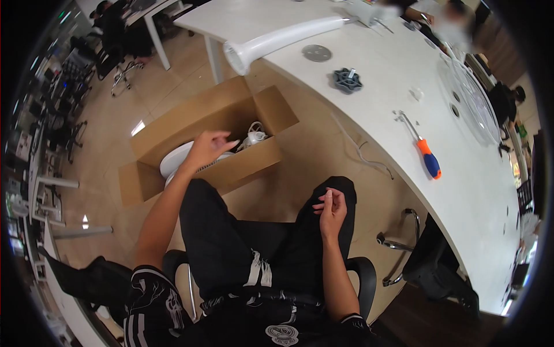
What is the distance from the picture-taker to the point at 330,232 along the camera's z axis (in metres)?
0.400

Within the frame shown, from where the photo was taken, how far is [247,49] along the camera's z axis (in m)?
0.335

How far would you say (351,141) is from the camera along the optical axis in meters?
1.115

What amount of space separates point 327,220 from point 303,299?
0.219 m

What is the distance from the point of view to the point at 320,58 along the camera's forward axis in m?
0.394

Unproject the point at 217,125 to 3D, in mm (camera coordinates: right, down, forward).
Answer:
(-226, -197, 661)

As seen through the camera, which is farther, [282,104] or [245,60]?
[282,104]

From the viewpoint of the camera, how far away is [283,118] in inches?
24.52

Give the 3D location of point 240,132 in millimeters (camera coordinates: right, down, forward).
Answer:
(-150, -185, 748)

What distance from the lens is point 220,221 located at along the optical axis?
1.685 feet

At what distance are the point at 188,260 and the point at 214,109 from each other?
21.37 inches

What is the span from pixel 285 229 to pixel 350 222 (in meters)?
0.209

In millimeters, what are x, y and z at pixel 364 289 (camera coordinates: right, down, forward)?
(238, 303, 353)

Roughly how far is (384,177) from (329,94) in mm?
989

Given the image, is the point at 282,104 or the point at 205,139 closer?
the point at 205,139

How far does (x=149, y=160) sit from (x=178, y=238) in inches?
17.17

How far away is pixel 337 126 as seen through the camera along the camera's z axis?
3.708 feet

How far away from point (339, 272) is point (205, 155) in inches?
17.04

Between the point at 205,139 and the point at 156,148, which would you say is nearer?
the point at 205,139

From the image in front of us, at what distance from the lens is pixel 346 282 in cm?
35.9

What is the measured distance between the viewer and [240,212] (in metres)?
1.095
